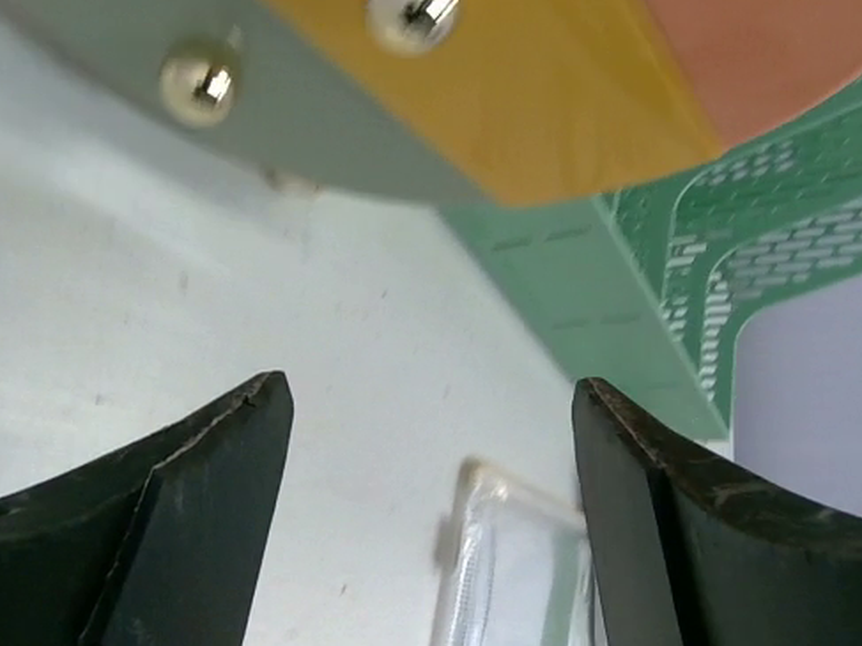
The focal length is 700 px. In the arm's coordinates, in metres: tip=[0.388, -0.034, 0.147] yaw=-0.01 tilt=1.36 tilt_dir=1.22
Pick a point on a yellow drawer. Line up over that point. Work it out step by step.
Yellow drawer: at (432, 23)
Where the gripper would land: (89, 427)
Error right in the image ≈ -0.017 m (measured in the arm's xy plane; from this camera angle, the point appears right of the landing spot)
Error up in the image ≈ 0.078 m
Image right, in the arm's axes = (cos(yaw), sin(yaw)) = (cos(-0.01), sin(-0.01)) = (1.000, -0.010)
Image up, in the arm's axes = (-sin(yaw), cos(yaw)) = (0.010, 1.000)
Move = error right × image right + error up × image up = -0.017 × (1.000, -0.010) + 0.078 × (0.010, 1.000) = (-0.016, 0.078) m
Target = tip + move = (0.388, -0.034) + (-0.016, 0.078) = (0.372, 0.044) m
Length of the move = √((-0.016)² + 0.078²) = 0.080 m
Lined up before moving (within 0.02 m)? 0.080 ≥ 0.02, so no
